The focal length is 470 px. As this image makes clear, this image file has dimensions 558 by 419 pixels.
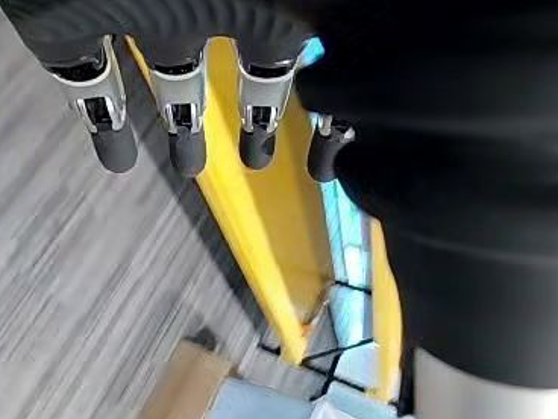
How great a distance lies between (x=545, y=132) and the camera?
0.052 metres

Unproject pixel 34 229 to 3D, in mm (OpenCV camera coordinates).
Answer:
(-382, 30, 701)

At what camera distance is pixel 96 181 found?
0.800 m

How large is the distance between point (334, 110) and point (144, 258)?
93.8cm

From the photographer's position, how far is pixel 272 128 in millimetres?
175

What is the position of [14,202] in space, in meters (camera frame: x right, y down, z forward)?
(-0.389, -0.012, 0.663)

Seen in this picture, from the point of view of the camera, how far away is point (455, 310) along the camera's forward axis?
0.064m

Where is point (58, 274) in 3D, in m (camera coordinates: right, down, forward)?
(-0.372, 0.107, 0.755)

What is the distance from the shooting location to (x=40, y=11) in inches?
3.16

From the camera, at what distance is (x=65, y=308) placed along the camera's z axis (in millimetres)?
784

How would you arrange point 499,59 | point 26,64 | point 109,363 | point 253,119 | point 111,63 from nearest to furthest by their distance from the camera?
point 499,59 → point 111,63 → point 253,119 → point 26,64 → point 109,363

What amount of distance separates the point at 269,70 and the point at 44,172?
663 mm

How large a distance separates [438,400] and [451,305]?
0.018 meters

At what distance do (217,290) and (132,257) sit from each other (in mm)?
383

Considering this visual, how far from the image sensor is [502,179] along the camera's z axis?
5.5 centimetres

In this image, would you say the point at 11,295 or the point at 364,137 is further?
the point at 11,295

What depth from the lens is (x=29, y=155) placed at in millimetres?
674

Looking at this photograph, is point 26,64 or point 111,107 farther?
point 26,64

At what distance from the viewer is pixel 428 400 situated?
2.89 inches

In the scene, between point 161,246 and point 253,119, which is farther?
point 161,246

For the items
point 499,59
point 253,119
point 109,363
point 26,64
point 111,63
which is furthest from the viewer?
point 109,363

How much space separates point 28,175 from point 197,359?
2.030 feet

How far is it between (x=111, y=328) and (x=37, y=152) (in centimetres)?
38.7
